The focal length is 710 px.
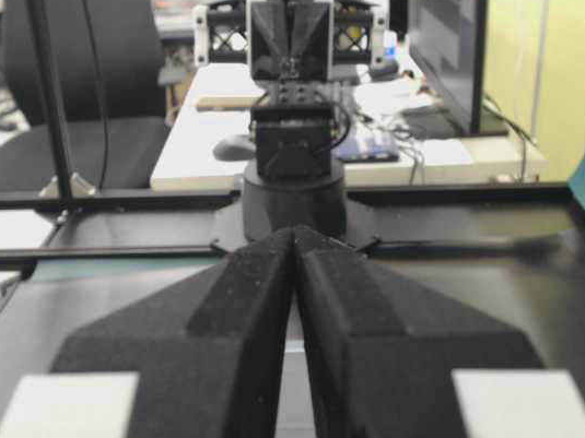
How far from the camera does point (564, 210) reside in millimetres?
877

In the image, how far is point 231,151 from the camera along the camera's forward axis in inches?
46.43

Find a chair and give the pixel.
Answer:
(79, 70)

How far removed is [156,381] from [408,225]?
2.581ft

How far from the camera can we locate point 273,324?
11.7 centimetres

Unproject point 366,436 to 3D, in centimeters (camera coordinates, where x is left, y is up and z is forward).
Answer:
(-0.8, -2.4, 7.8)

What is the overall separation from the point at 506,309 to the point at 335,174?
0.745 feet

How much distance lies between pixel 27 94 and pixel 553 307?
1557mm

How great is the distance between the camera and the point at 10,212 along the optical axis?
0.924 m

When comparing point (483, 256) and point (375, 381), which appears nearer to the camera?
point (375, 381)

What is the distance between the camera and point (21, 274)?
2.601ft

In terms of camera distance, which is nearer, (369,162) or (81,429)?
(81,429)

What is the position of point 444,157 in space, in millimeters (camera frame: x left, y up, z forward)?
(-247, 99, 1159)

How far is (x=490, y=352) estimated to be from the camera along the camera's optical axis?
0.267 feet

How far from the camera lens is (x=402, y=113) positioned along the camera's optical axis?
134.8 centimetres

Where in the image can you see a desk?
[209,134]

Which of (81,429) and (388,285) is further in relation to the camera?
(388,285)

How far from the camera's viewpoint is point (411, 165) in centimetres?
113.7

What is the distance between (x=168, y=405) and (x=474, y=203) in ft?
2.786
